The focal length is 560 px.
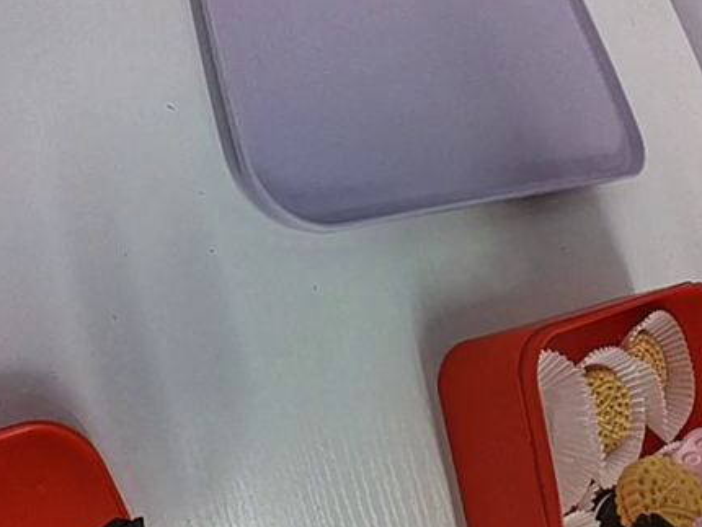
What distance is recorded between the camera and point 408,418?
0.24 meters

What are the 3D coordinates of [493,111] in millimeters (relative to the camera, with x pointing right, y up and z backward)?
(82, 88, -306)

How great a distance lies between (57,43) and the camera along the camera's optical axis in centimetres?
19.7

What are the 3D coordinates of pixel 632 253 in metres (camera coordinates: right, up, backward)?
(0.194, 0.007, -0.350)

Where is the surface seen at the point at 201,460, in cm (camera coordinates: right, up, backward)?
(-5.6, -7.2, -19.1)

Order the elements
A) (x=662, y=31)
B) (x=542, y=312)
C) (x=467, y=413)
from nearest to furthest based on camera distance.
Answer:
1. (x=467, y=413)
2. (x=542, y=312)
3. (x=662, y=31)

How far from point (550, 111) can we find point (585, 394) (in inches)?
7.22

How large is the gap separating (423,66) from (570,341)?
0.17 m

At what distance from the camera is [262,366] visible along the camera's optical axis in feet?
0.69

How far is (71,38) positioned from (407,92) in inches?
6.52

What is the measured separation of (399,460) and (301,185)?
0.414 feet

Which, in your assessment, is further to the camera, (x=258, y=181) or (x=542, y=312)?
(x=542, y=312)

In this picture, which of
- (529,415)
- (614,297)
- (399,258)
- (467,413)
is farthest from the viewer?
(614,297)

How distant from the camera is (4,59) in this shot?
18.5 cm

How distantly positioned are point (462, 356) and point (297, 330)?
7.5 cm

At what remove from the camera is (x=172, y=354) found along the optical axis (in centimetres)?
19.6

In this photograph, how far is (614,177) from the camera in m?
0.35

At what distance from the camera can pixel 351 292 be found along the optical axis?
23.8 centimetres

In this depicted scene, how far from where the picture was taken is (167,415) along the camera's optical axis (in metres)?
0.19

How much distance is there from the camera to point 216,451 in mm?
195

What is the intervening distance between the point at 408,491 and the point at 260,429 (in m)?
0.07

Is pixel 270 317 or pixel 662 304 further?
pixel 662 304

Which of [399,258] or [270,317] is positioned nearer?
[270,317]
